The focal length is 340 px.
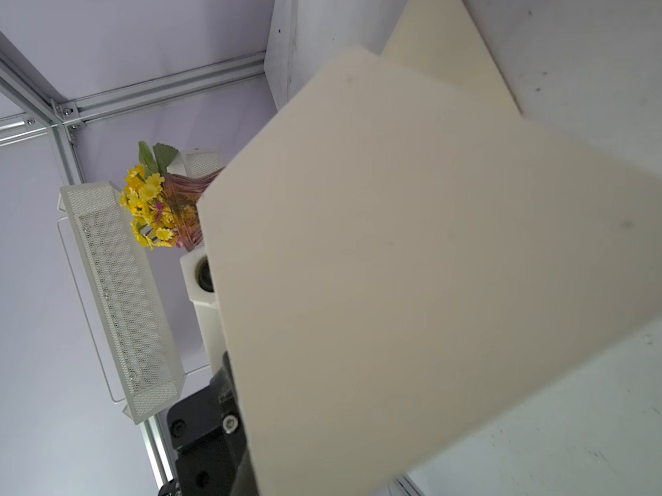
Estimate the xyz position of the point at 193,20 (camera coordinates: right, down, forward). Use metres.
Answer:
(-0.208, -0.320, 0.483)

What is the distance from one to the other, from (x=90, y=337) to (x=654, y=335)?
0.69 metres

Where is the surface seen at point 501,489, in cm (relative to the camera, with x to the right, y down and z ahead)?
(15.1, 20.6, 33.6)

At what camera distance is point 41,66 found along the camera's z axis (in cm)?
43.1

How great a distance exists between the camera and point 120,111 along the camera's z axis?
0.57 metres

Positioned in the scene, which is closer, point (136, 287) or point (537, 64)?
point (537, 64)

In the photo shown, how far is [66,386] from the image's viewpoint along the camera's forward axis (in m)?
0.52

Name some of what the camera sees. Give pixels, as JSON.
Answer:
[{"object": "paper", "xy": [445, 273]}]

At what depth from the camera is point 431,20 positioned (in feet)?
0.79

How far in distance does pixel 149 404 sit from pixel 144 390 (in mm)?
34

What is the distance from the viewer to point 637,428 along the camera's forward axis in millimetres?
205

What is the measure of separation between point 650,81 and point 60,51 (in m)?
0.61

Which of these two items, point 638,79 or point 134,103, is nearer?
point 638,79

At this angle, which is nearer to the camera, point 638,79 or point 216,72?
point 638,79

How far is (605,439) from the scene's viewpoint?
0.23 m

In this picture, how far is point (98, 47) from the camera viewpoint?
1.462 feet

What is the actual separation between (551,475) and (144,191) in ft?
1.36

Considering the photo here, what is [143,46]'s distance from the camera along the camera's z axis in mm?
487
